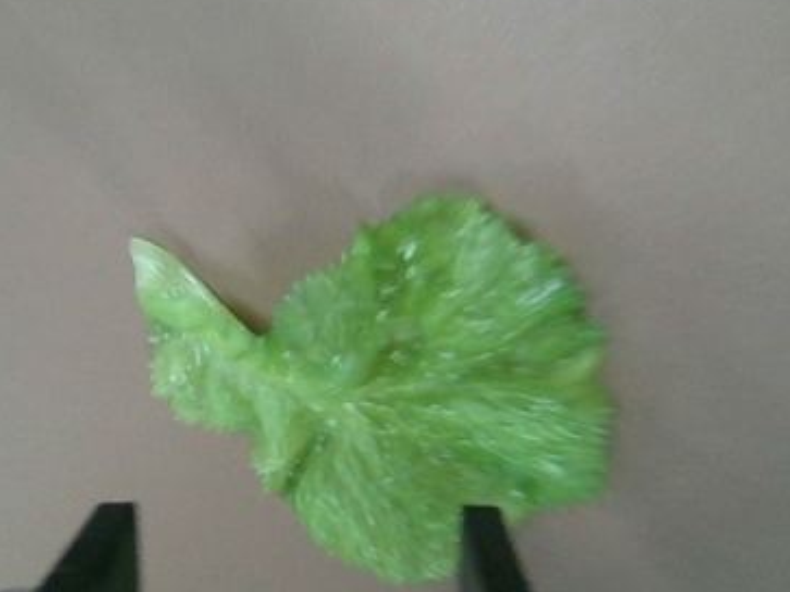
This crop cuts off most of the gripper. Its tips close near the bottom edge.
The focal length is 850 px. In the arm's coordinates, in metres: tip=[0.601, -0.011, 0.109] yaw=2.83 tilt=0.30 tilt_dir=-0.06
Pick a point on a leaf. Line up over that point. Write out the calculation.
Leaf: at (410, 388)
Spot straight below the gripper: (417, 394)
Error right in the picture ≈ -0.003 m
Error up in the picture ≈ 0.001 m
Picture right, in the arm's axes = (cos(yaw), sin(yaw)) = (cos(2.83), sin(2.83)) = (-0.952, 0.307)
Picture up, in the arm's axes = (-sin(yaw), cos(yaw)) = (-0.307, -0.952)
Move = error right * picture right + error up * picture up = -0.003 * (-0.952, 0.307) + 0.001 * (-0.307, -0.952) = (0.003, -0.002) m
New position = tip + move = (0.601, -0.011) + (0.003, -0.002) = (0.604, -0.013) m
Distance to move = sqrt(0.003^2 + (-0.002)^2) = 0.004 m
Lined up before moving (within 0.02 m)? 0.004 < 0.02, so yes
